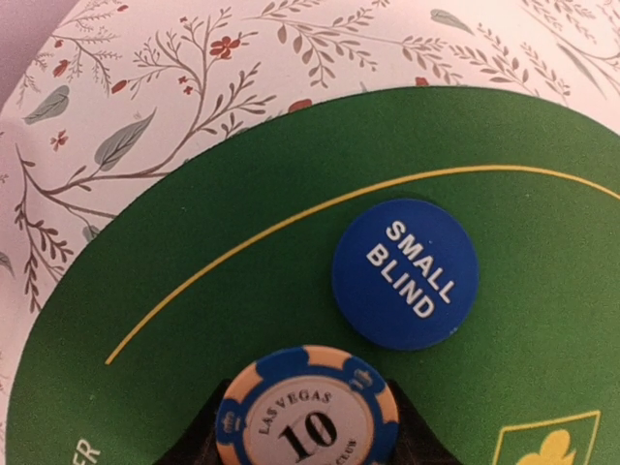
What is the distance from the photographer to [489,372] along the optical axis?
94 mm

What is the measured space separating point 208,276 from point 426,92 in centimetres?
10.5

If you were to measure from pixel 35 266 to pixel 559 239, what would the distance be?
0.704 ft

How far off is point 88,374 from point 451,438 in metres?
0.13

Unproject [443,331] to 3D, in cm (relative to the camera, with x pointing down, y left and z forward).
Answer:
(3.3, -4.3, 9.6)

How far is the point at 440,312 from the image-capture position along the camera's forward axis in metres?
0.10

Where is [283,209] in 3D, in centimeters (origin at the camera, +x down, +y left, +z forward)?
(-0.6, 0.8, 10.7)

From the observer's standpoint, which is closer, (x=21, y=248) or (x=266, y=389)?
(x=266, y=389)

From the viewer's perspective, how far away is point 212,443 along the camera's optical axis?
6.1 centimetres

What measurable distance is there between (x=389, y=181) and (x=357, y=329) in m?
0.05

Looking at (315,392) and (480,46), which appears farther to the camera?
(480,46)

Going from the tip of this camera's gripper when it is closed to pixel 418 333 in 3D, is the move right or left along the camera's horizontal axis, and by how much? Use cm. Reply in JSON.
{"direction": "right", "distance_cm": 3.4}

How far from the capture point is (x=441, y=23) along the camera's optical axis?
12.6cm

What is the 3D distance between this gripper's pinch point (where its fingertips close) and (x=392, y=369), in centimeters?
2.8

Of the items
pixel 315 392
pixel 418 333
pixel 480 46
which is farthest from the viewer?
pixel 480 46

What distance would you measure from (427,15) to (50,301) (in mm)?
207

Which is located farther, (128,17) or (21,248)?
(128,17)

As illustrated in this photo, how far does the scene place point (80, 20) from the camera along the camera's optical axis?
0.447 ft

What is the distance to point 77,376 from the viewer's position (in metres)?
0.10

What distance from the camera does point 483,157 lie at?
11.0cm

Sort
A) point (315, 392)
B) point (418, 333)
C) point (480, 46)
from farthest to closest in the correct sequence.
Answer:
1. point (480, 46)
2. point (418, 333)
3. point (315, 392)

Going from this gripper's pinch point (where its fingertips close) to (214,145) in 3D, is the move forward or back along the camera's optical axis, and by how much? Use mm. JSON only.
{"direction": "forward", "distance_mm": 20}

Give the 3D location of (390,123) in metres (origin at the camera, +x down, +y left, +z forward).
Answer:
(-0.038, -0.030, 0.113)

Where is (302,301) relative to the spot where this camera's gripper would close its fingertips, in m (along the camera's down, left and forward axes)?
(-0.029, 0.002, 0.008)

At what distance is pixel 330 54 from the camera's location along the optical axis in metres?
0.12

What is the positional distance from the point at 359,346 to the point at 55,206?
0.13m

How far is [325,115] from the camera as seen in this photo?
0.376 feet
